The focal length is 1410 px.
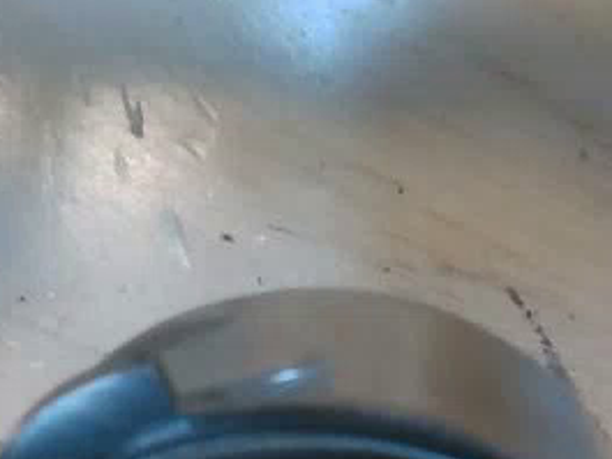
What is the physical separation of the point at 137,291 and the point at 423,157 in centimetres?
5.9

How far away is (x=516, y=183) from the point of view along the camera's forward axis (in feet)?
0.808

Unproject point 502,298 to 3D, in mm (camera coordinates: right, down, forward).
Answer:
(35, 12, 252)

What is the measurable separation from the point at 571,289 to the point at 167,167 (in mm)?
76

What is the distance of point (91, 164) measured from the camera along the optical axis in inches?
10.13

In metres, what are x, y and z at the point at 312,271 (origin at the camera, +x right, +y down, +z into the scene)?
(0.001, 0.008, 0.256)

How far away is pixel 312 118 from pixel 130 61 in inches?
1.34

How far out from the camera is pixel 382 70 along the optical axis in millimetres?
245

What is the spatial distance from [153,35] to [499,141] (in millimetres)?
64

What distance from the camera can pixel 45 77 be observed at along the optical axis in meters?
0.255

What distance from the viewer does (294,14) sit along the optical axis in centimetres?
24.5

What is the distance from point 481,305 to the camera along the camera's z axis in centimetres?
25.2

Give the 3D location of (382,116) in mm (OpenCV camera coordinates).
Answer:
(13, -20, 247)

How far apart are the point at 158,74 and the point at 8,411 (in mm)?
73

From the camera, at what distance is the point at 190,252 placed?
258 millimetres

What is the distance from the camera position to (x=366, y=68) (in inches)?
9.67

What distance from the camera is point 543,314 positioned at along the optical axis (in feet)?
0.824

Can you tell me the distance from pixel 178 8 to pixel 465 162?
5.7cm
